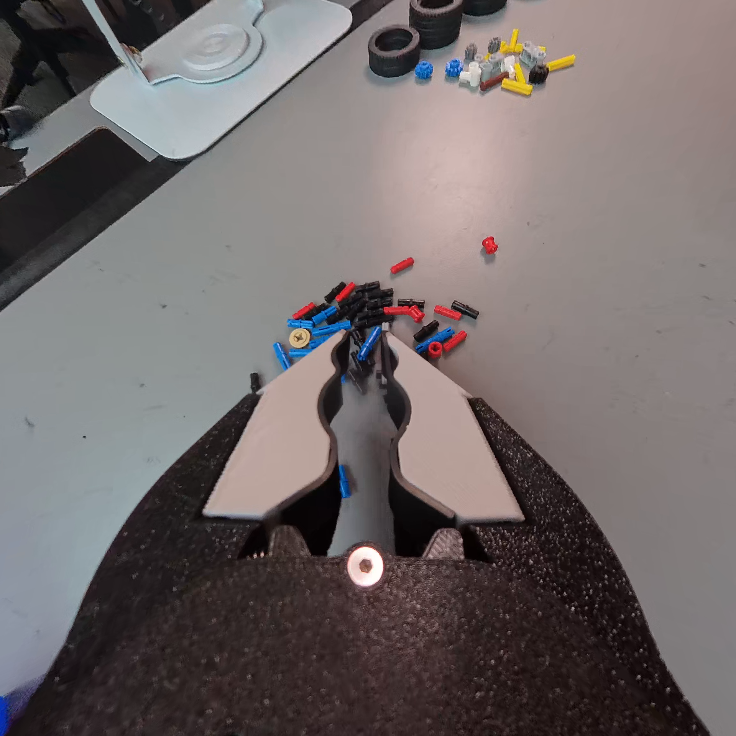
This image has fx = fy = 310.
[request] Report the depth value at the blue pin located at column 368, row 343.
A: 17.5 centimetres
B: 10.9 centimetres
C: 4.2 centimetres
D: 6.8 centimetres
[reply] A
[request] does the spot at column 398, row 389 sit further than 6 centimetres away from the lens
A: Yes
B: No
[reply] A
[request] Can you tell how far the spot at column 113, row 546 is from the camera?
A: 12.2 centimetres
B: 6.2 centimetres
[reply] B
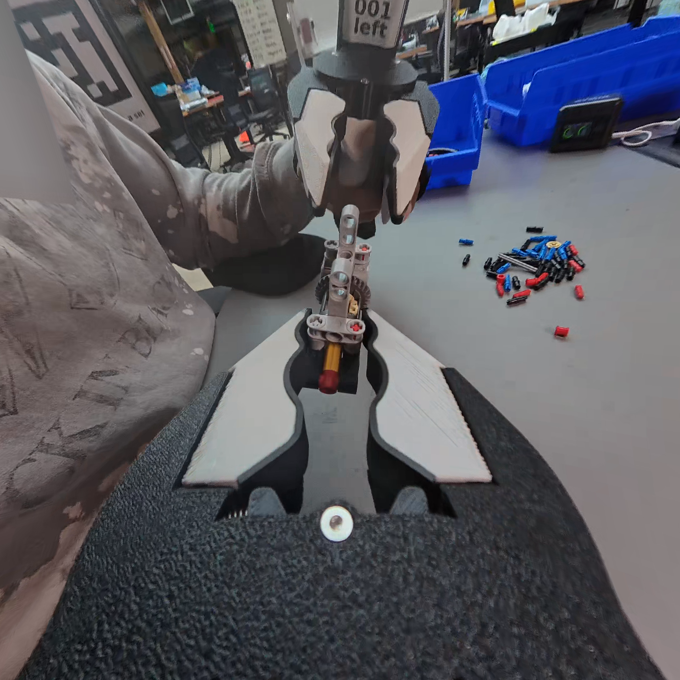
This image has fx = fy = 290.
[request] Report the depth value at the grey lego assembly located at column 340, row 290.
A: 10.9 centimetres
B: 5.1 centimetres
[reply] A
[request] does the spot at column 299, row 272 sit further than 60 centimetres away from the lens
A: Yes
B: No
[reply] B
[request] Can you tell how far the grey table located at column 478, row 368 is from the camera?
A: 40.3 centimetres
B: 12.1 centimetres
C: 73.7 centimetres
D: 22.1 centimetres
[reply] D
